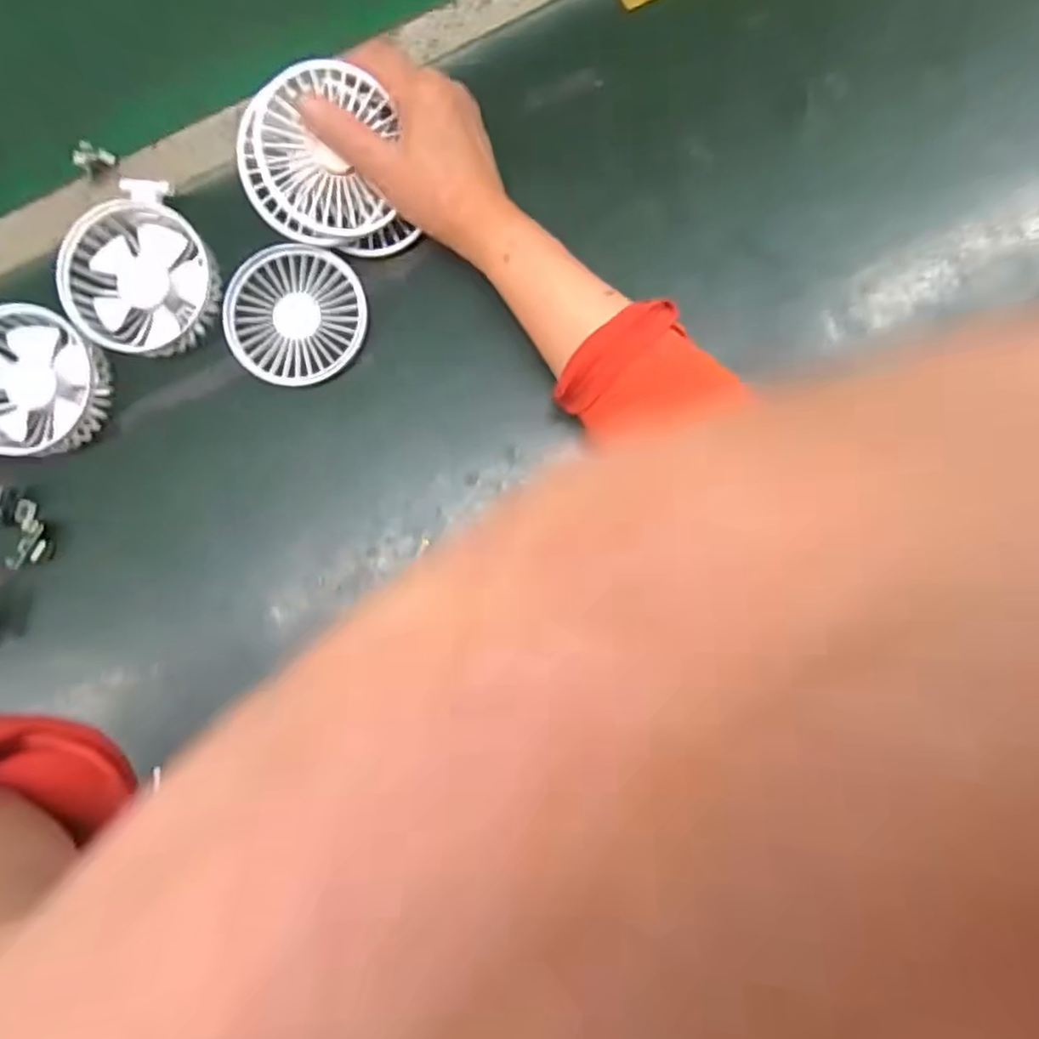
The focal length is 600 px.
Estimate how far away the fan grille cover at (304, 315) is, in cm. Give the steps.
Edges: (222, 315), (369, 315)
Actual size ≈ 9.5 cm
Size in pixels = 369 − 222 = 147 px
Depth = focal length × actual size ÷ size in pixels = 600 × 9.5 ÷ 147 = 38.8 cm
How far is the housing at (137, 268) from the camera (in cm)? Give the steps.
Edges: (137, 179), (137, 356)
Actual size ≈ 11.2 cm
Size in pixels = 356 − 179 = 177 px
Depth = focal length × actual size ÷ size in pixels = 600 × 11.2 ÷ 177 = 38.0 cm
